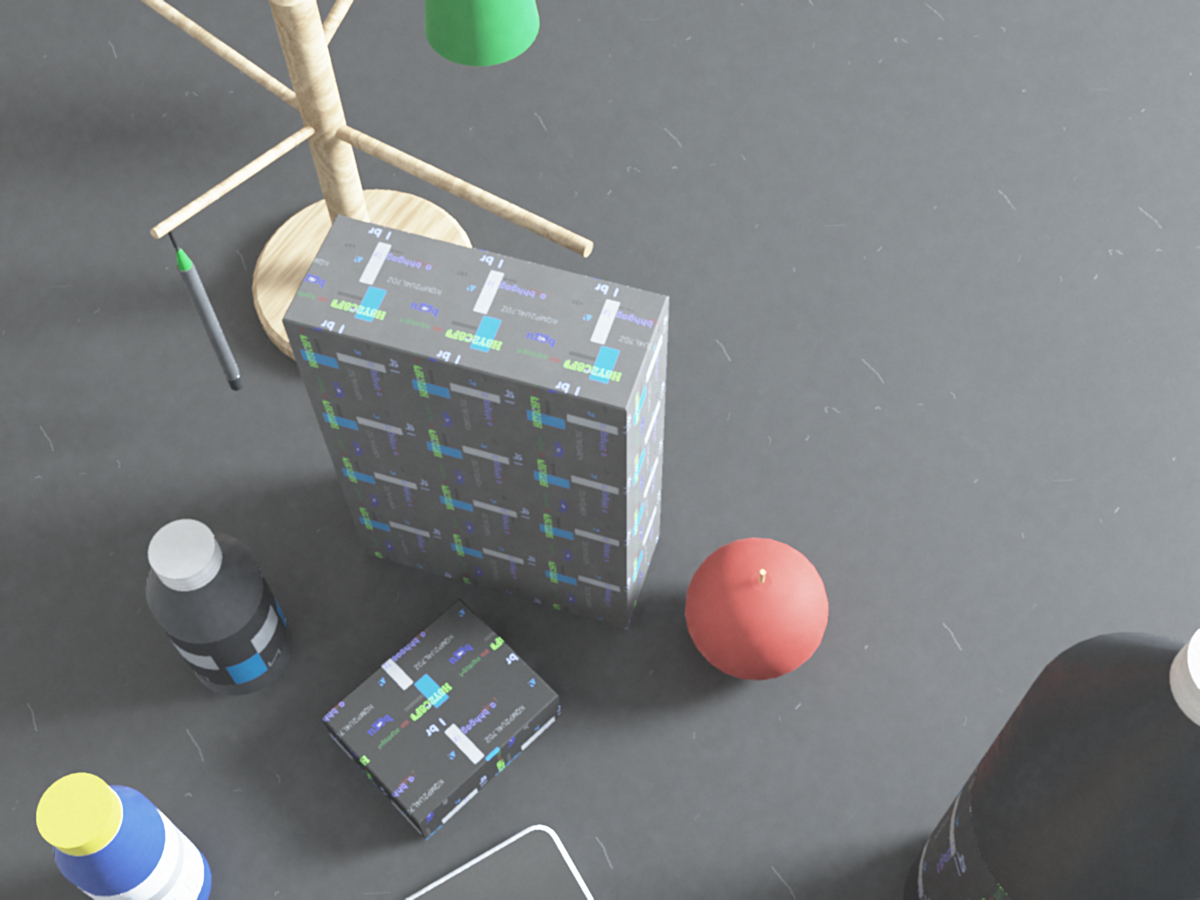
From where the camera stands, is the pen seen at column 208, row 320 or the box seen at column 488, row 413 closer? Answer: box
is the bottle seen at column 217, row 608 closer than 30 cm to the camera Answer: no
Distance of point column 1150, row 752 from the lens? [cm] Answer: 42.8
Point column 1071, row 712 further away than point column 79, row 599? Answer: no
